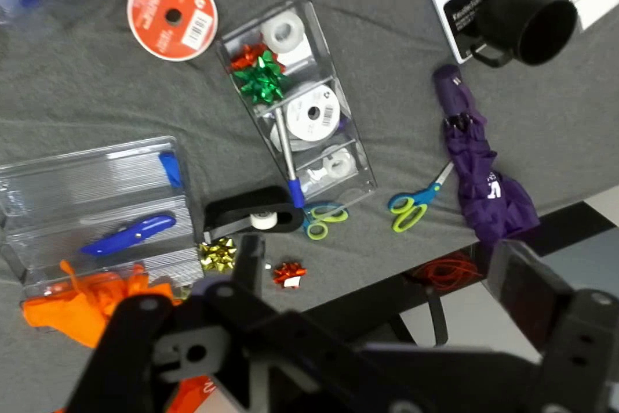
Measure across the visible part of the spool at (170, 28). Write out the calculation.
Physical size ≈ 9.8 cm
Opposite edges: (130, 28), (217, 28)
Size in pixels = 217 − 130 = 87 px
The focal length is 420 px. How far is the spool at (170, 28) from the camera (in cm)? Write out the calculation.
Distance from the camera = focal length × physical size ÷ size in pixels = 420 × 9.8 ÷ 87 = 47.3 cm
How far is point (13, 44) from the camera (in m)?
0.484
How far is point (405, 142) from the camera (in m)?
0.732
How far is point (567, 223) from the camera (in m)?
2.071
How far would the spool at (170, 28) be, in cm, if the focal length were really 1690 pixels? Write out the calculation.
Distance from the camera = focal length × physical size ÷ size in pixels = 1690 × 9.8 ÷ 87 = 190.4 cm
